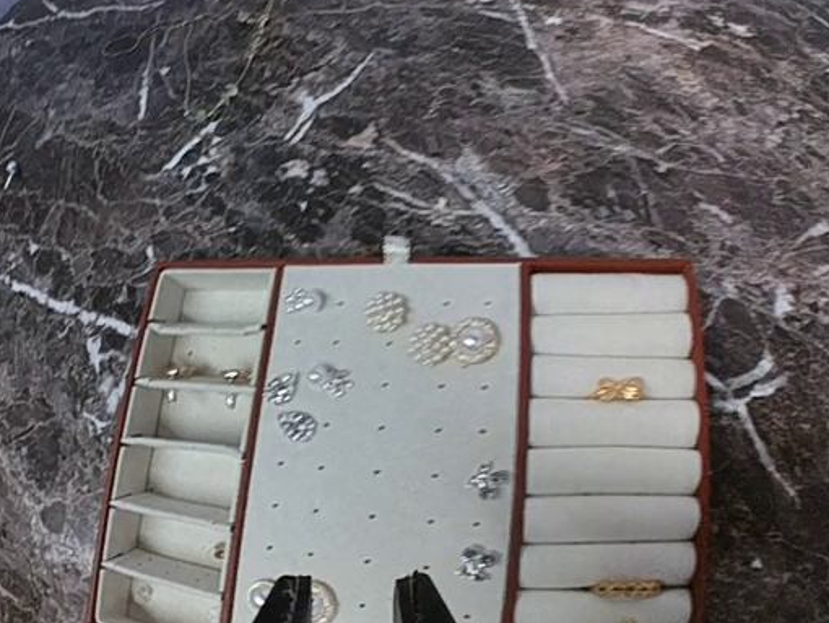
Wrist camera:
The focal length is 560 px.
**Question:** If the gripper travels 16 centimetres the way it's pointing, do its fingertips stop short of the point level with the cream-lined tray at (486, 426)? (yes/no)
**Answer:** No.

**Question:** Are my jaws positioned on the left of the cream-lined tray at (486, 426)? (yes/no)
**Answer:** Yes.

